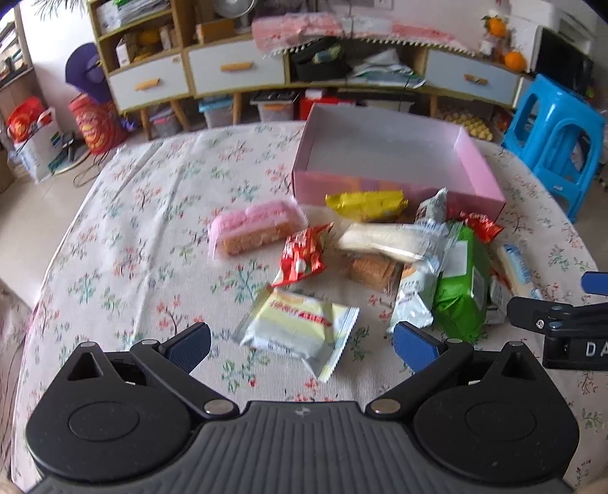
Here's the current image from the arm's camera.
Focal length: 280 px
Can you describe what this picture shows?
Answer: A robot's black gripper faces a table with a floral cloth, where assorted snack packets lie in front of an open pink box, with blue stools and drawers in the background.
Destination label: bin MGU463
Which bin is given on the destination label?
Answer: The destination label gives bin MGU463.
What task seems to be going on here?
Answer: Packing snacks into a box.
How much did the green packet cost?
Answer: I can't tell the price of the green packet from the photo.
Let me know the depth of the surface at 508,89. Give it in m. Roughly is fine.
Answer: 0.81 m
